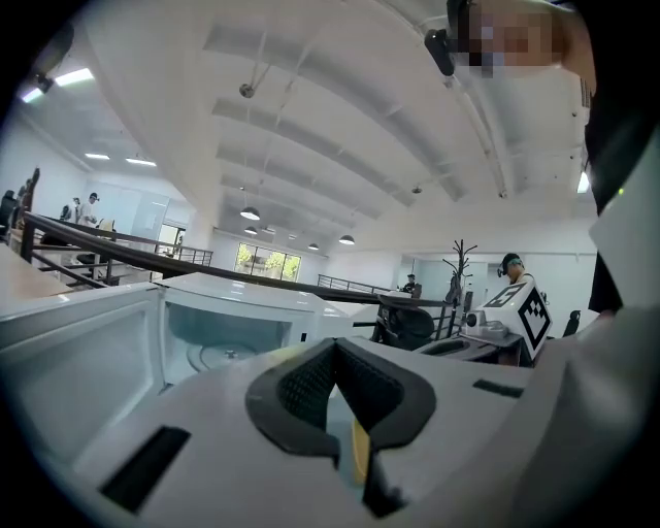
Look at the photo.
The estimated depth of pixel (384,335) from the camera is 0.895 m.
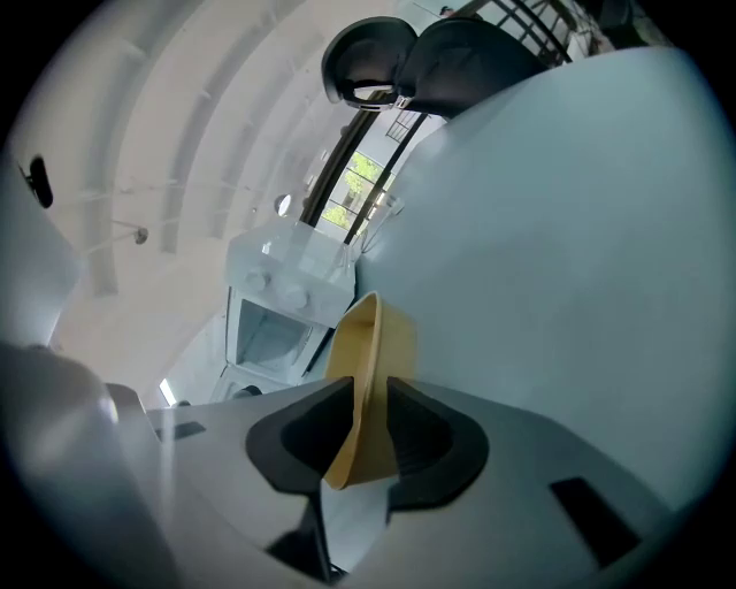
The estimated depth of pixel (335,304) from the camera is 0.314 m.
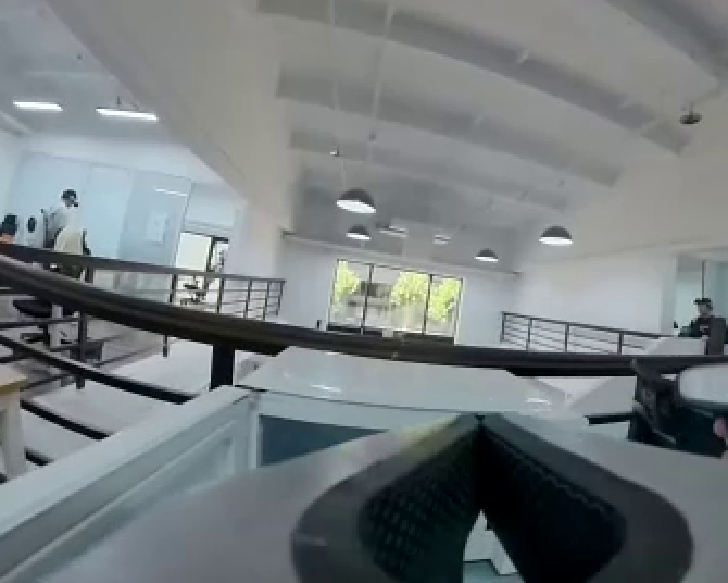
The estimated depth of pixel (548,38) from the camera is 2.266 m.
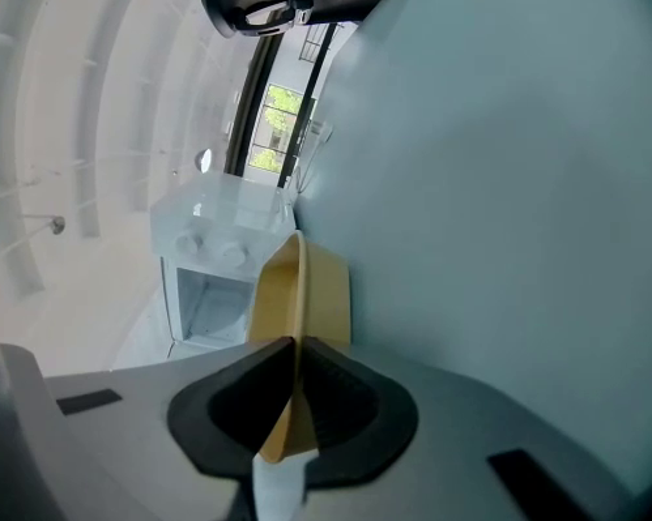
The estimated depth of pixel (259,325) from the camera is 0.190 m.
